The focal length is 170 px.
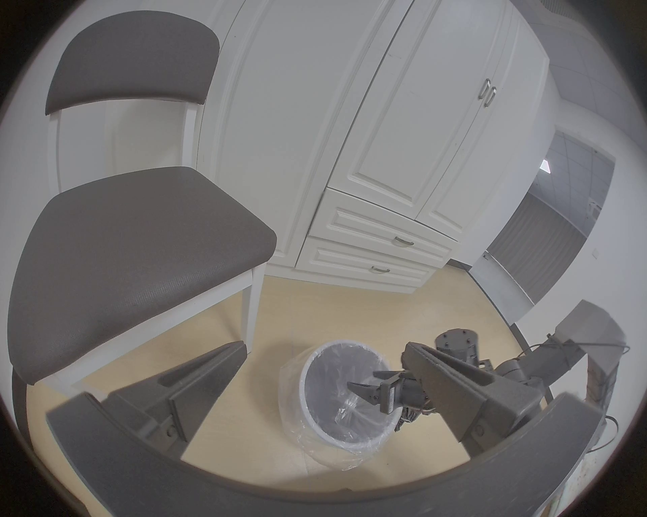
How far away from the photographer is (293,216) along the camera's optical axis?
0.581 meters

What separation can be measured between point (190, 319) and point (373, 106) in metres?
0.856

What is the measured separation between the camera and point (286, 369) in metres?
0.344

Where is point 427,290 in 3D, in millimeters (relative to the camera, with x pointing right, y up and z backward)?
(792, -234, -1195)

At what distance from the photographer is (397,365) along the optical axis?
634 millimetres

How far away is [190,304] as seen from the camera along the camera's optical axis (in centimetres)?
17.9

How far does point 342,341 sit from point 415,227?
0.556 meters

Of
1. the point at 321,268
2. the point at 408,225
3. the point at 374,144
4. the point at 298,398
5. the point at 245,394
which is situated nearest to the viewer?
the point at 298,398

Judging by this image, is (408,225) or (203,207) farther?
(408,225)

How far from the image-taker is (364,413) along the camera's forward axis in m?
0.319

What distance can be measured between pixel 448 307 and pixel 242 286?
1.423 m

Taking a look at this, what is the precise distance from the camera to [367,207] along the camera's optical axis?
583 millimetres

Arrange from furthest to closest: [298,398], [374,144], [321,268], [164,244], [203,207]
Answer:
[321,268], [374,144], [298,398], [203,207], [164,244]

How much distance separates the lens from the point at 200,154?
389 mm

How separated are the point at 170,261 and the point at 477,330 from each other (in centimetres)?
176.0

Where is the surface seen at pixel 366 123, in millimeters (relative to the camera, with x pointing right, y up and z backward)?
(123, 386, -412)

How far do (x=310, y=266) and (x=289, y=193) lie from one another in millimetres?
329

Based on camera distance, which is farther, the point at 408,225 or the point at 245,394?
the point at 408,225

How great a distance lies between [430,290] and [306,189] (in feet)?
3.970

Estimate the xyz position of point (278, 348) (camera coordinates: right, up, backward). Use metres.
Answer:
(-0.147, -0.295, -0.534)

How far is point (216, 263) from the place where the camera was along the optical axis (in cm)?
16.9

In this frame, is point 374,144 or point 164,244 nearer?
point 164,244

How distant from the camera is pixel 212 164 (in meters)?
0.417
